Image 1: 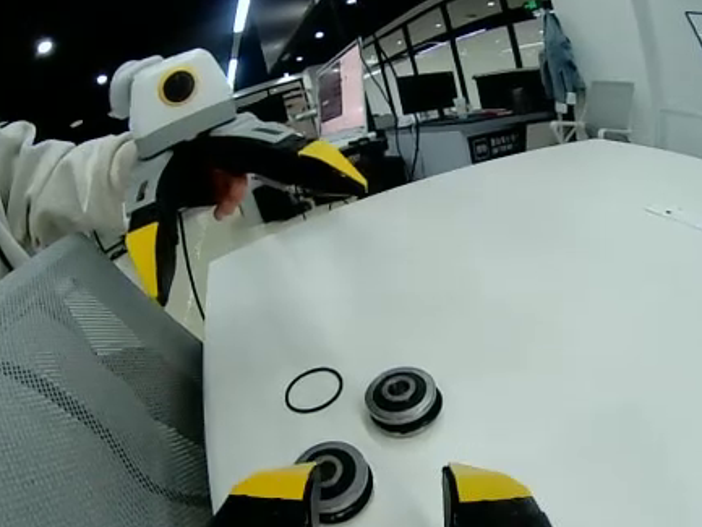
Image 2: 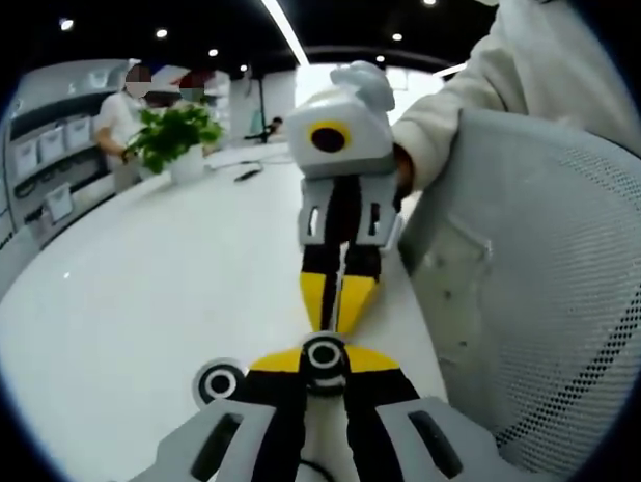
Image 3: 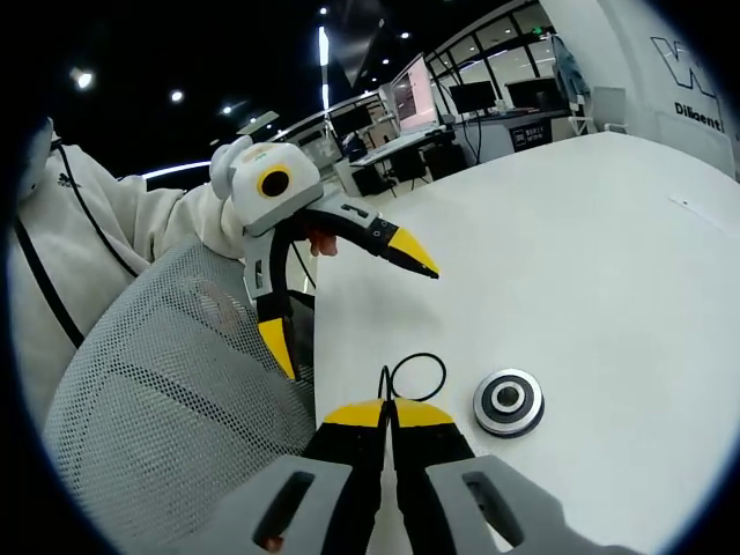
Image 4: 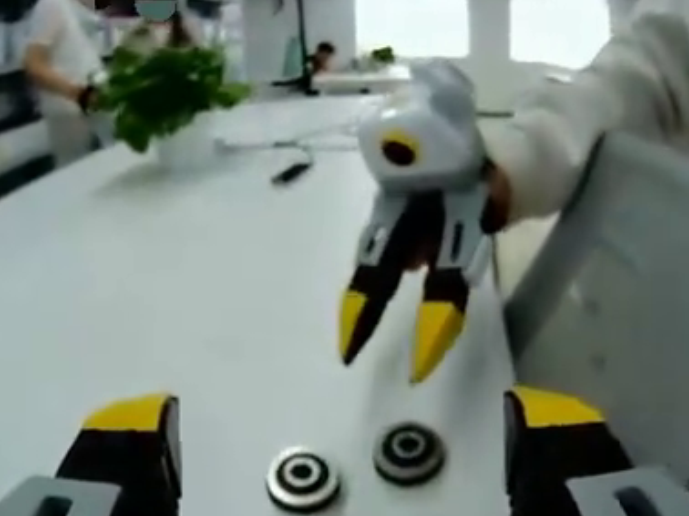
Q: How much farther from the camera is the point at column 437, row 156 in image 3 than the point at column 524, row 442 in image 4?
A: 2177 millimeters
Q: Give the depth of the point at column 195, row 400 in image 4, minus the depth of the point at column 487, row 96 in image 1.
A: -2621 millimeters
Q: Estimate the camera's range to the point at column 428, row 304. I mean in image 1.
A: ~293 millimeters
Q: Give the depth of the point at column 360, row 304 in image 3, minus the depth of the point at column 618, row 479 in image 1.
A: 178 millimeters
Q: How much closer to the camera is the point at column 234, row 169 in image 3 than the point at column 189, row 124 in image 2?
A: 398 millimeters
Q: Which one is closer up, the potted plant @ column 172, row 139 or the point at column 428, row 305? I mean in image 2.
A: the point at column 428, row 305
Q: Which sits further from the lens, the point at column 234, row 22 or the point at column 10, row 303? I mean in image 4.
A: the point at column 234, row 22
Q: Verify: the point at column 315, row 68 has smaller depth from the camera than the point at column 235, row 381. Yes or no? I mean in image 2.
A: no
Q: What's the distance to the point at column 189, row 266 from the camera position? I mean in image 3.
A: ~208 millimeters
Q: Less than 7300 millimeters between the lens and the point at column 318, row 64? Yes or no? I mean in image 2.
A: yes
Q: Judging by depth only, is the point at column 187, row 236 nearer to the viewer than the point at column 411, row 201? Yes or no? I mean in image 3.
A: yes
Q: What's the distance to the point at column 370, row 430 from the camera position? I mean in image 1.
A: ~187 millimeters
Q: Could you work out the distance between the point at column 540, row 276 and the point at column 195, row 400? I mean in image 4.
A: ~312 millimeters
